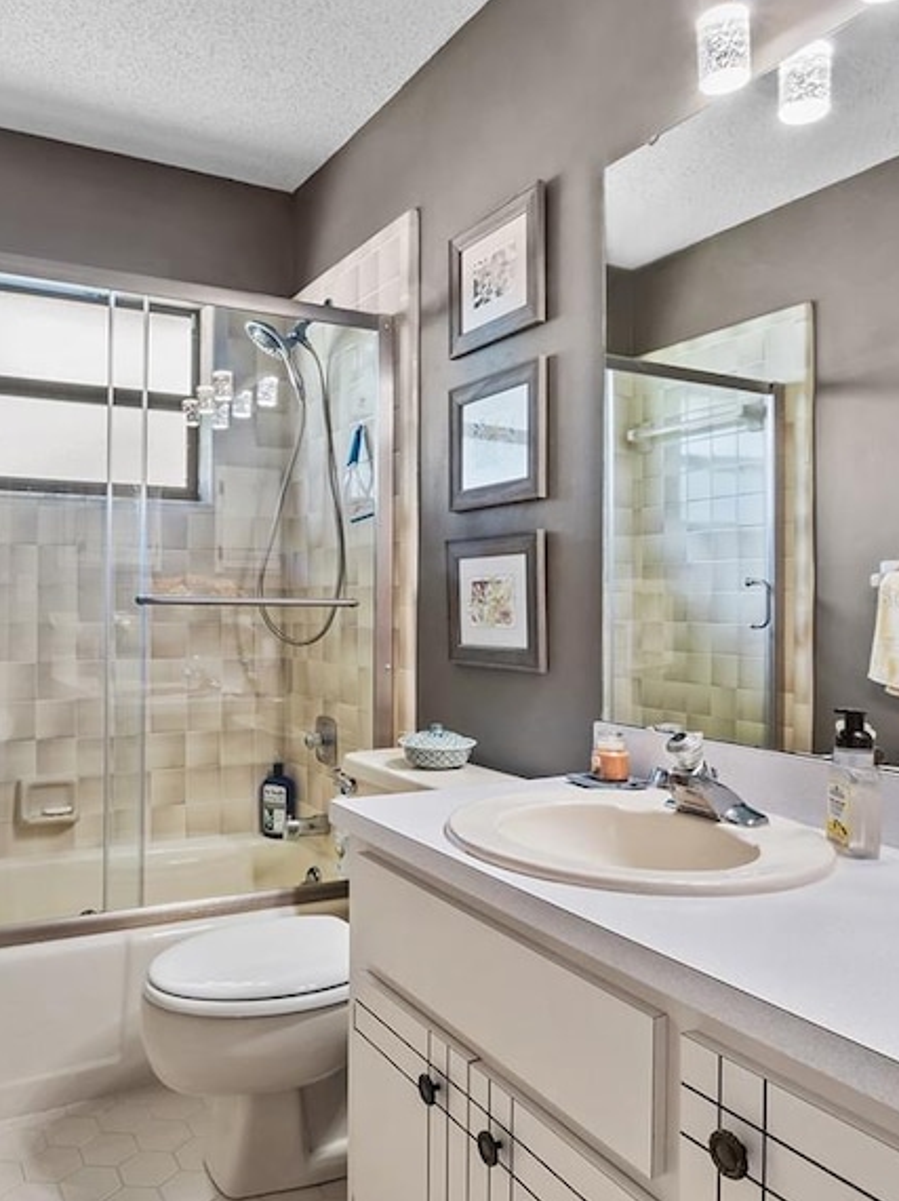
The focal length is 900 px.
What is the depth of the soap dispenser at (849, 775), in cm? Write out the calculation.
Edge pixels: (853, 710), (853, 859)
Actual size ≈ 18.7 cm
Apparent size = 859 - 710 = 149 px
Depth = focal length · actual size / apparent size = 900 · 18.7 / 149 = 113.0 cm
